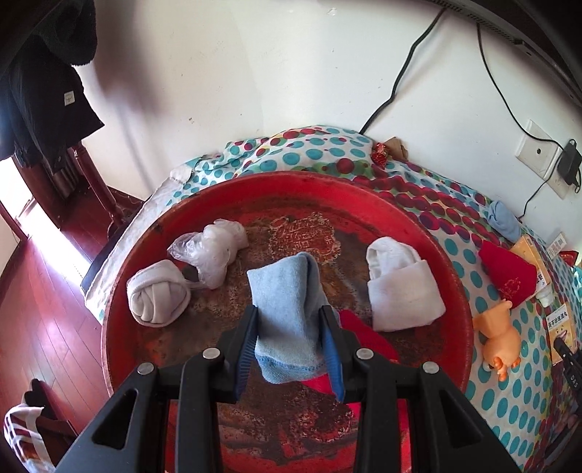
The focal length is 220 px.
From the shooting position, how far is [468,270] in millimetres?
212

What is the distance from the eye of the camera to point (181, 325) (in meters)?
0.180

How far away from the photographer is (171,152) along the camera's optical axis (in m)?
0.636

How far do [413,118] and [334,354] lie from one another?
0.391 metres

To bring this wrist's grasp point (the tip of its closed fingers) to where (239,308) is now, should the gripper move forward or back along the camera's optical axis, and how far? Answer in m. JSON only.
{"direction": "forward", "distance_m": 0.062}

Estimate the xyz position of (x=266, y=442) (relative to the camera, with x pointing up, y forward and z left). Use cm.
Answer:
(-14.6, 12.4, 1.6)

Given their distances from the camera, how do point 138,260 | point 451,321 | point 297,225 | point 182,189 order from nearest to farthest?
point 451,321 < point 138,260 < point 297,225 < point 182,189

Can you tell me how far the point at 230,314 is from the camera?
189 millimetres

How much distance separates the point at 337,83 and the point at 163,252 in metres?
0.375

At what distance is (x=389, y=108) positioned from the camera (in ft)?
0.966

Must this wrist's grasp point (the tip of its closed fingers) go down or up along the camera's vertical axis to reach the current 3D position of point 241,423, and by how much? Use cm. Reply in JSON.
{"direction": "down", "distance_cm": 9.9}

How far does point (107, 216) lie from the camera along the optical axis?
1.117 m

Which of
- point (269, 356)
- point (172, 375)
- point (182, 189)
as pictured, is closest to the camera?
point (172, 375)

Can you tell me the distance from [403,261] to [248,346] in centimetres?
14.1

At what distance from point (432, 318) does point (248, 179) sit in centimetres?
23.0

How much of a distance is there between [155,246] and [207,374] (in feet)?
0.595

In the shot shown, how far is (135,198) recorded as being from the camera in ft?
3.518

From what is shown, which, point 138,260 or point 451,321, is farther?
point 138,260

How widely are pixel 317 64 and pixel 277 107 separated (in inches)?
5.14

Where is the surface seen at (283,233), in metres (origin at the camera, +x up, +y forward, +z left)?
(0.020, 0.243, 0.004)

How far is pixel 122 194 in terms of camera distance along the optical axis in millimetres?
1133

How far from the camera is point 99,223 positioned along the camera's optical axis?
1091 millimetres

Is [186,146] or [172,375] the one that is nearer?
[172,375]

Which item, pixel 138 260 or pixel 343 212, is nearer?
pixel 138 260

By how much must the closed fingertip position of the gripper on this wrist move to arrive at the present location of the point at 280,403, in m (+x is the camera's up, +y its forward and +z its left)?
(-0.084, 0.014, 0.005)

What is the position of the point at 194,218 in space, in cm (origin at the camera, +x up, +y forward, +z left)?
(3.7, 23.0, 10.2)

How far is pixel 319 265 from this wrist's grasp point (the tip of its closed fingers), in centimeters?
9.6
